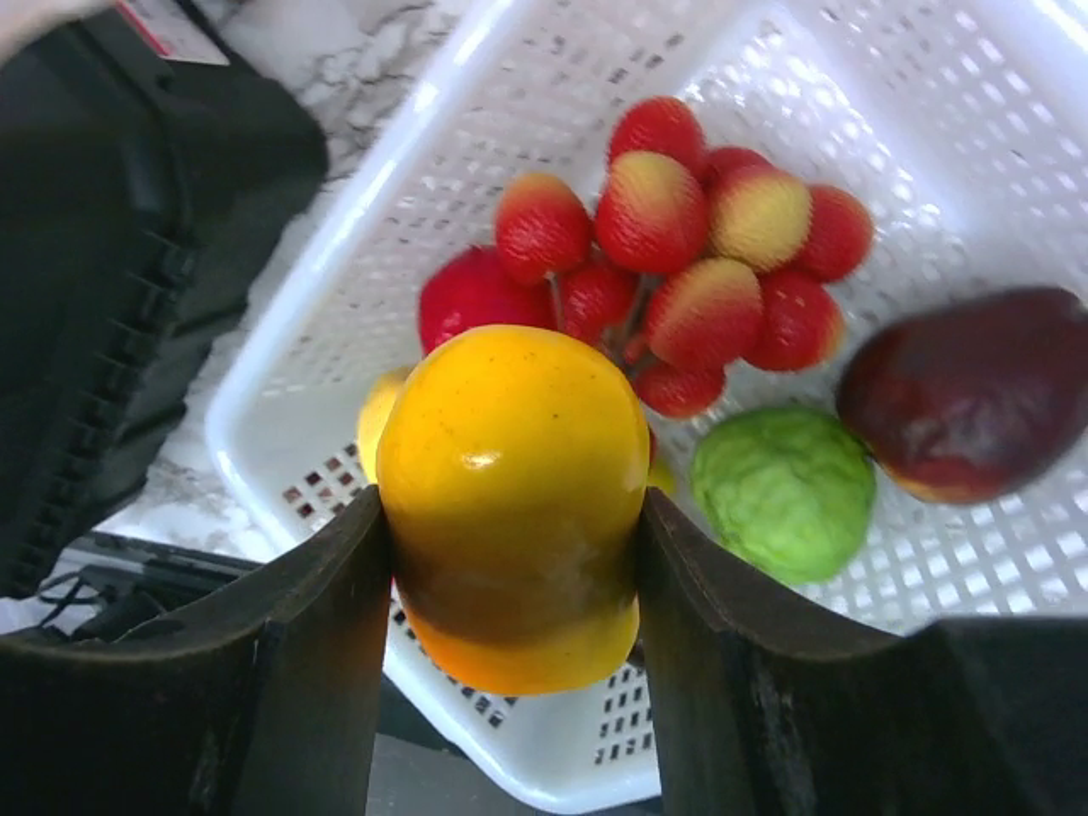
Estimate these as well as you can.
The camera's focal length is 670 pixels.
Question: Would you say the basket at 366,196 is closer to the viewer than the mango, or farther from the viewer?
Answer: farther

Question: Is a finger opening of 0.025 metres wide enough for the mango? Return a boolean.
Answer: false

Question: Which vertical direction in the frame gets the mango over to the basket at 366,196?
Answer: up

